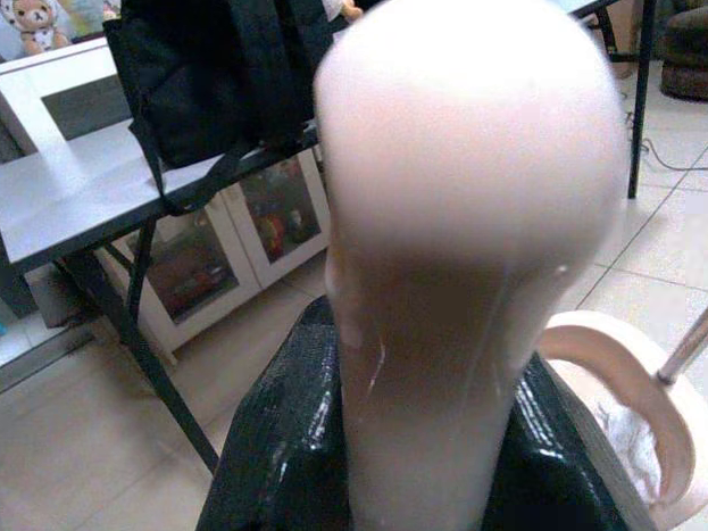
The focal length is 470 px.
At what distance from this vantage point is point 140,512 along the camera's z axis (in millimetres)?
904

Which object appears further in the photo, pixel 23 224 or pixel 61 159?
pixel 61 159

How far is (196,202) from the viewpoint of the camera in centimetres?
51.4

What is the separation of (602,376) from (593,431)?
0.54 metres

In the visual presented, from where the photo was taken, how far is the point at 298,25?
0.48 meters

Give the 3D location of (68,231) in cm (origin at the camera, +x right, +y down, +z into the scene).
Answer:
(-29.7, -3.5, 48.2)

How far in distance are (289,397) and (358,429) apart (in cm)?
1.0

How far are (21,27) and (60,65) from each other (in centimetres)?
28.0

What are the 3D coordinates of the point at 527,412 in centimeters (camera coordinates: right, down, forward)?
(2.3, 1.9, 6.0)

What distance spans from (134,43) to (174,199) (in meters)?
0.18

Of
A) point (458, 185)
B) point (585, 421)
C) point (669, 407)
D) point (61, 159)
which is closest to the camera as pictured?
point (458, 185)

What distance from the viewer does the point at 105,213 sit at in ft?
1.65

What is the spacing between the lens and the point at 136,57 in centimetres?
51.2

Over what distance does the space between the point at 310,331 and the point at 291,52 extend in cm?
49.4

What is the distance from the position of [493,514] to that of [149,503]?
1.05 metres

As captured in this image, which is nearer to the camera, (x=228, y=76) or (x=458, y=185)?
(x=458, y=185)

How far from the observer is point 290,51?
1.630 ft

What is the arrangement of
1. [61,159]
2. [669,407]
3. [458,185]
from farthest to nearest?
1. [61,159]
2. [669,407]
3. [458,185]

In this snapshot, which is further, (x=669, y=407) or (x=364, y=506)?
(x=669, y=407)

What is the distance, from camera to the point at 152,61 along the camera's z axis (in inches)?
20.11

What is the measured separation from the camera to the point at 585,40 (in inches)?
2.15

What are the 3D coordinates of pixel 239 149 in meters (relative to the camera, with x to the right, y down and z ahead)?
(-0.135, -0.135, 0.543)

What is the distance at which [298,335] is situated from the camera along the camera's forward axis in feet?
0.24
